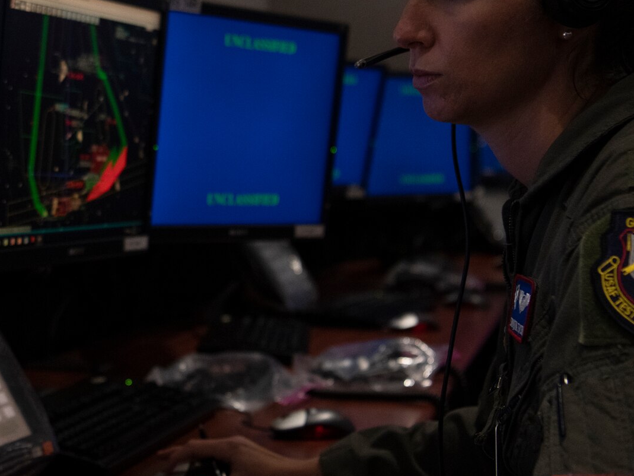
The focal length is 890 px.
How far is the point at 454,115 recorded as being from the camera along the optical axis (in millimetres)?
981

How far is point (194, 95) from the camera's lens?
1671 mm

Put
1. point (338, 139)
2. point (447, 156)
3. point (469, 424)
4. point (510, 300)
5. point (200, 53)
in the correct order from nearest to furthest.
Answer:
point (510, 300) → point (469, 424) → point (200, 53) → point (338, 139) → point (447, 156)

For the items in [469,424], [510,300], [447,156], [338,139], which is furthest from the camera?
[447,156]

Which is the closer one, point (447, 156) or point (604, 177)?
point (604, 177)

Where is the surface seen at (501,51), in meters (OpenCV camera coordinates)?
(0.19, -0.20, 0.95)

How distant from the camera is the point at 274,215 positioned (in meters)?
1.86

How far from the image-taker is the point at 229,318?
1.96m

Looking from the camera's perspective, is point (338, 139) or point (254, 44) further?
point (338, 139)

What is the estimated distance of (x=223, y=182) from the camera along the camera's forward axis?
5.76 feet

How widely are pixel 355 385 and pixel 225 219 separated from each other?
449 millimetres

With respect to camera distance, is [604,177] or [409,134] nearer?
[604,177]

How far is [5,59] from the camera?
1.21 meters

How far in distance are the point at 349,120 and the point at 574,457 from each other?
207 centimetres

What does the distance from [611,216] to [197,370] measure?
1.01 m

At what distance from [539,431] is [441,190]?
253 cm

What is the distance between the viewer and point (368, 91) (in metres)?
2.70

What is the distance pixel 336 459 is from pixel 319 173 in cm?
90

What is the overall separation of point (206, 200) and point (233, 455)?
28.9 inches

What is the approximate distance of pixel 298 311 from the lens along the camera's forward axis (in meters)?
2.07

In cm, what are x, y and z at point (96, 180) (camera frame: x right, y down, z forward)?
(-37, -10, 145)

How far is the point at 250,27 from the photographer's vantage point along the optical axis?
1737 millimetres

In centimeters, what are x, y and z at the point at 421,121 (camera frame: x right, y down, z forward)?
(36, -40, 310)
